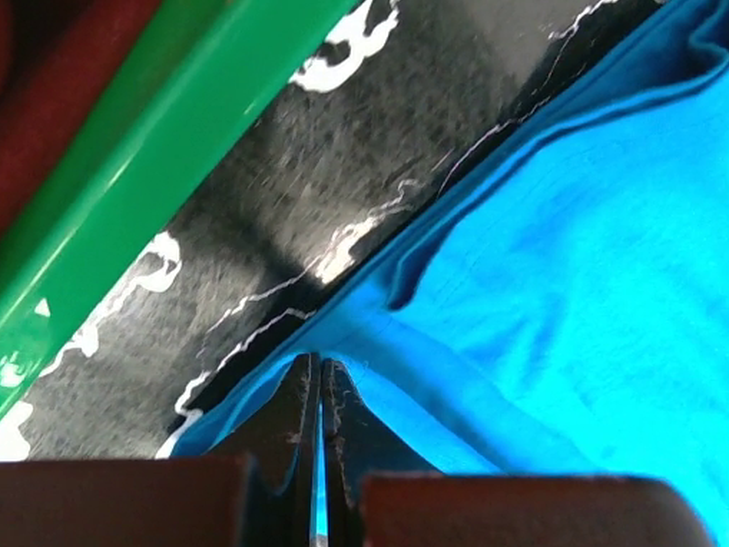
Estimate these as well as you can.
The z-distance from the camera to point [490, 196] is 17.0 centimeters.
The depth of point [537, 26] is 15.0 centimeters.
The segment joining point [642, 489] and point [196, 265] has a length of 13.5 centimeters.
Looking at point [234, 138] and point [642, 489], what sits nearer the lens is point [642, 489].
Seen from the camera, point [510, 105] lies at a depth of 16.0 centimeters.
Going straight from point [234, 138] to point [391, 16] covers 8.0 centimeters.
